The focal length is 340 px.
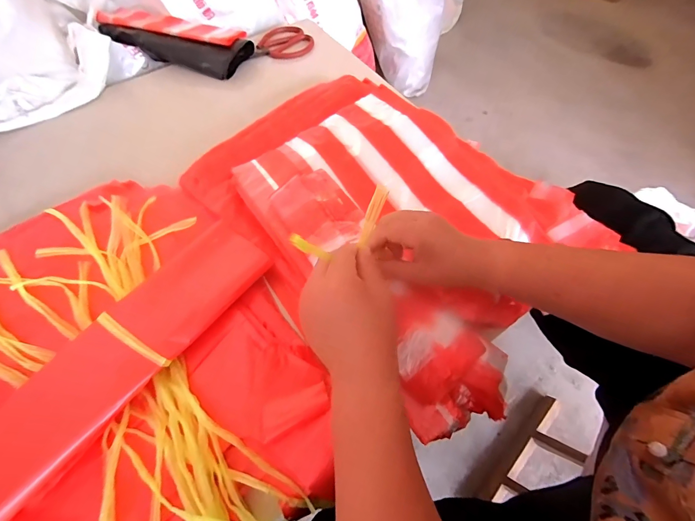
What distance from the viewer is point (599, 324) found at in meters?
0.356

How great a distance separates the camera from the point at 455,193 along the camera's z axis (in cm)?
49.5

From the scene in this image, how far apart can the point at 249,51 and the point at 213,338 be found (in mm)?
626

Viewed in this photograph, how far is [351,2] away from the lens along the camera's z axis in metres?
1.004

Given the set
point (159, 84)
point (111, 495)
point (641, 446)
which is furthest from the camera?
point (159, 84)

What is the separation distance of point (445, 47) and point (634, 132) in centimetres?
82.5

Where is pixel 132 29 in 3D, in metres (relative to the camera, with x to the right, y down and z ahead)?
(-0.436, -0.469, 0.682)

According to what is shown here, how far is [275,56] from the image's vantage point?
722mm

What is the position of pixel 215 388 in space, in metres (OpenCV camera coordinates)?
(-0.148, 0.143, 0.374)

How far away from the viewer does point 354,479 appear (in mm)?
252

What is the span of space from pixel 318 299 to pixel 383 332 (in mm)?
63

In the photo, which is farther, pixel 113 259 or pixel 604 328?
pixel 113 259

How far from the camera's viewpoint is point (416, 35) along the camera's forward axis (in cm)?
118.8

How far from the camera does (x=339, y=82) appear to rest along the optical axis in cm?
61.9

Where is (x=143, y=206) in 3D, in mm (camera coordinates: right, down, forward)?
(-296, -78, 486)

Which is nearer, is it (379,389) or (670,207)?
(379,389)

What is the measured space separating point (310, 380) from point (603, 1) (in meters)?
2.404

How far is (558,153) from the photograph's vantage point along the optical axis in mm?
1240

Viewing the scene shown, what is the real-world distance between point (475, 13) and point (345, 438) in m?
2.008

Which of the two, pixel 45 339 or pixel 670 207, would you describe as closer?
pixel 45 339

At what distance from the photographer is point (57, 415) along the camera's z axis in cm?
35.5

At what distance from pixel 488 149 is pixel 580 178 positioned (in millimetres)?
341

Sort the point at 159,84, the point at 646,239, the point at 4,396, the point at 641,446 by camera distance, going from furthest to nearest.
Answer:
1. the point at 159,84
2. the point at 646,239
3. the point at 4,396
4. the point at 641,446
